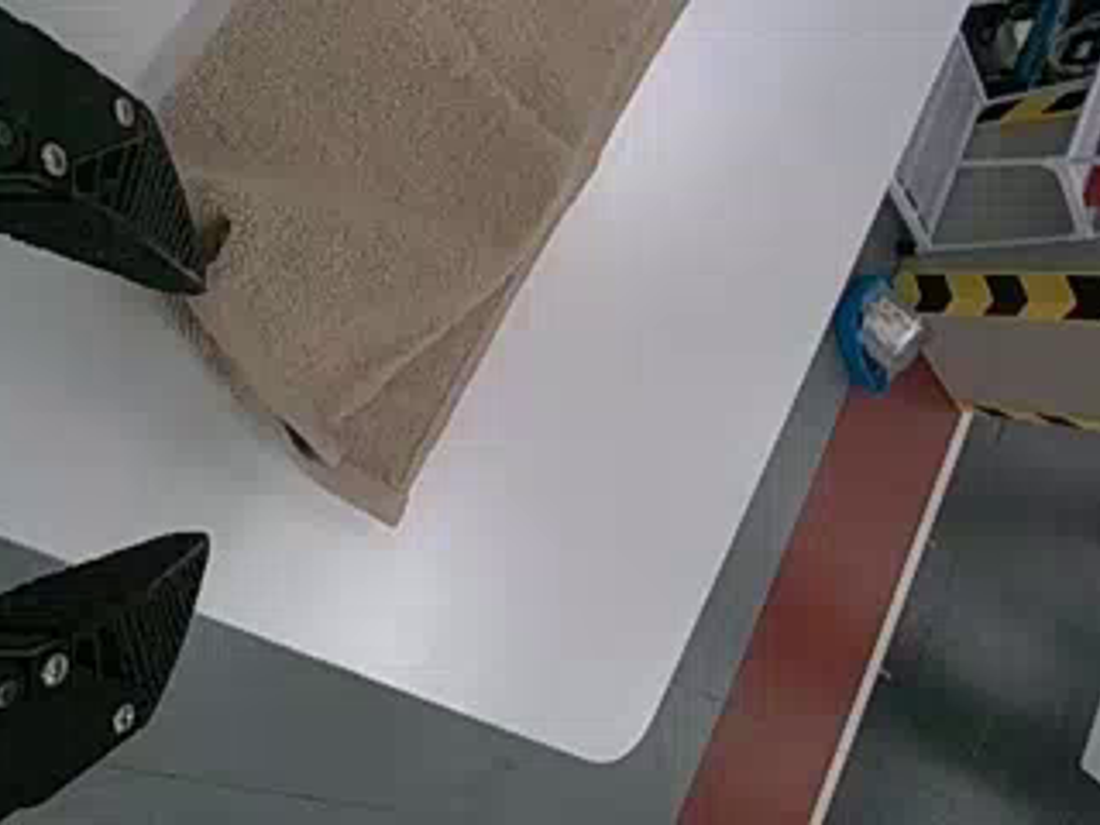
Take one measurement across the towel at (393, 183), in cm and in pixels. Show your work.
Real span: about 16.3 cm
Endpoints: (193, 72), (532, 260)
Span in the image = sqrt((532 - 193)^2 + (260 - 72)^2) = 388 px
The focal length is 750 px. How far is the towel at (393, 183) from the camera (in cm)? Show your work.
Depth = focal length * real span / span in the image = 750 * 16.3 / 388 = 31.5 cm
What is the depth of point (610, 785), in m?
1.811
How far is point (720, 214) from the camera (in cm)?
44.6
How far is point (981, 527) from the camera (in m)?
3.145
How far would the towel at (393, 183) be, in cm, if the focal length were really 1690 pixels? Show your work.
Depth = focal length * real span / span in the image = 1690 * 16.3 / 388 = 71.0 cm
